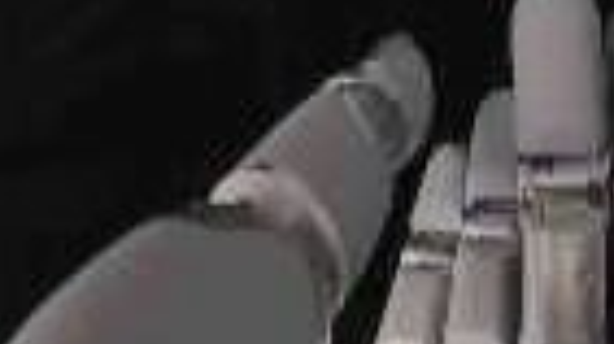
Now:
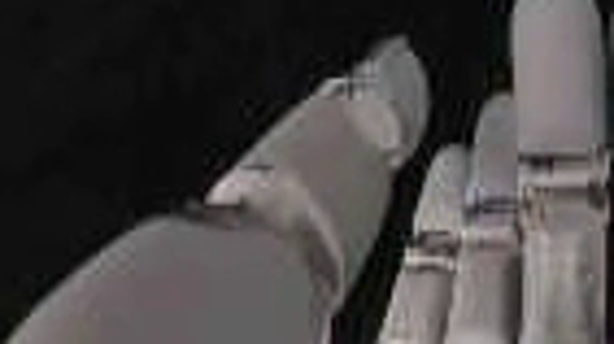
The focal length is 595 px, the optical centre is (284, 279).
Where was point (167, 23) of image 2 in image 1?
[155, 1]
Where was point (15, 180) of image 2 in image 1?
[7, 170]
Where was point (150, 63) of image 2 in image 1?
[139, 42]
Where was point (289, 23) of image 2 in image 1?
out of view
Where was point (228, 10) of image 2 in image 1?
out of view
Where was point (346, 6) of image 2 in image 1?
out of view
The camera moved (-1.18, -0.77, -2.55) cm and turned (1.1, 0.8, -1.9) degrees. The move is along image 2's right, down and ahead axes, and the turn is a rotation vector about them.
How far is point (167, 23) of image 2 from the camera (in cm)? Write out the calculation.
Match in image 1: (155, 1)
Lens distortion: too large to triangulate
Depth ≈ 80.3 cm
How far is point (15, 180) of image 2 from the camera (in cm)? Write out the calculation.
Match in image 1: (7, 170)
Lens distortion: too large to triangulate
Depth ≈ 91.0 cm
